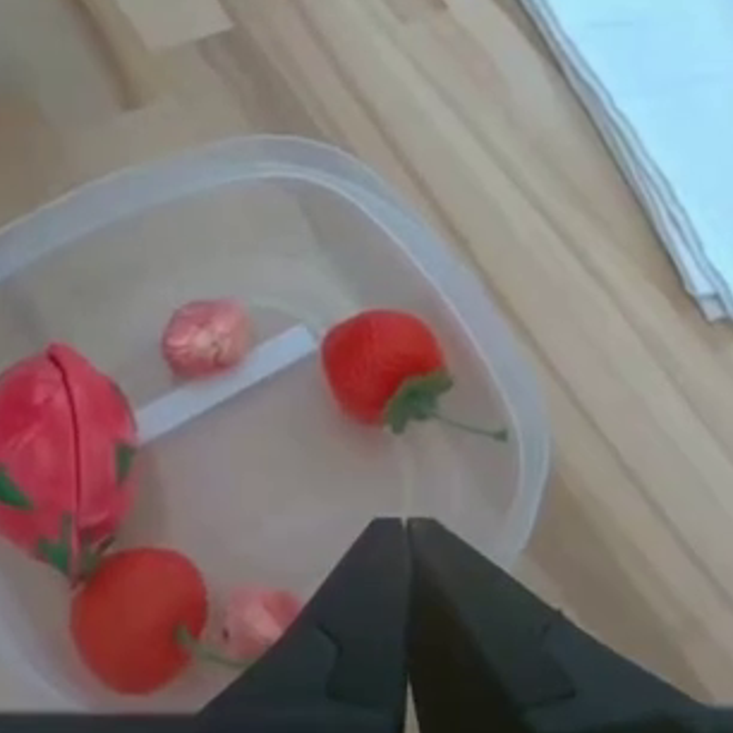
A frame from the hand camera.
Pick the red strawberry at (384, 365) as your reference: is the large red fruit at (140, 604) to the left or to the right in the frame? left
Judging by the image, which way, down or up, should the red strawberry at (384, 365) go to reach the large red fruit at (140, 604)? down
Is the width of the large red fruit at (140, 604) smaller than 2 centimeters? no
